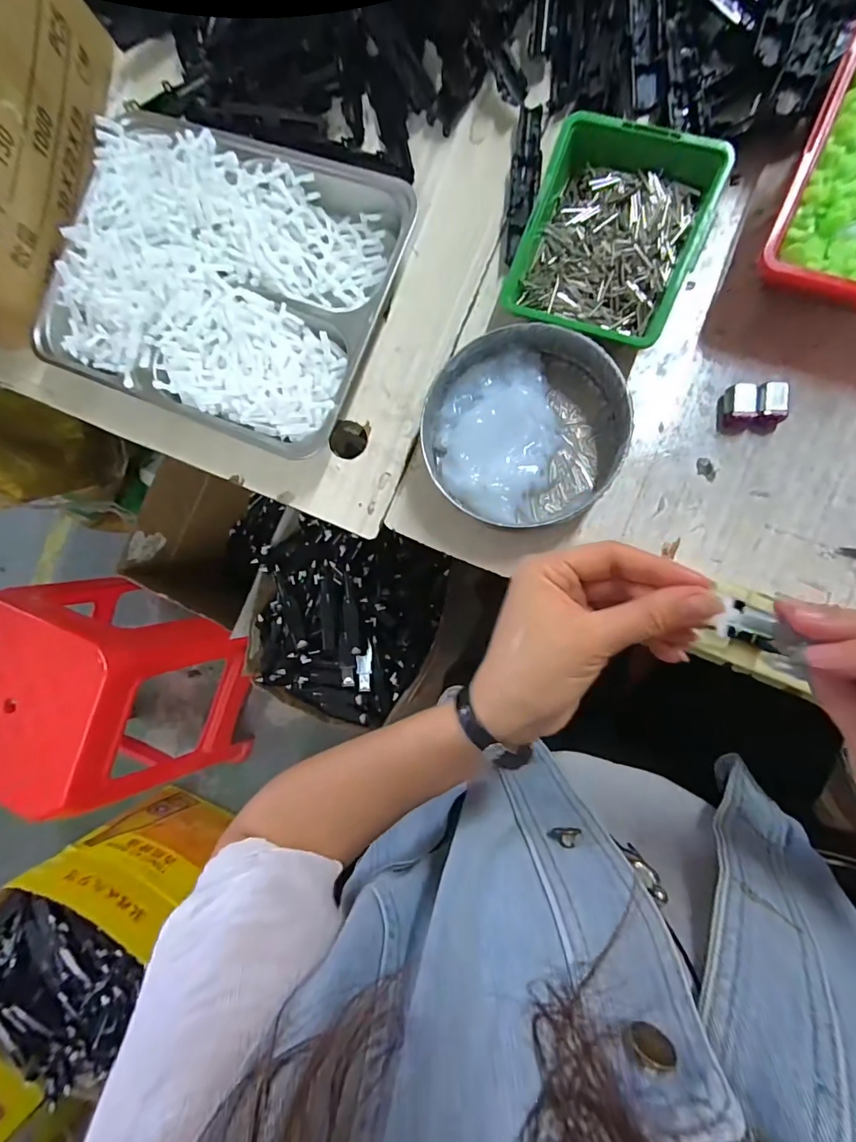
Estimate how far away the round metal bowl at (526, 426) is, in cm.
34.2
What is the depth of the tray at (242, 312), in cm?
38.0
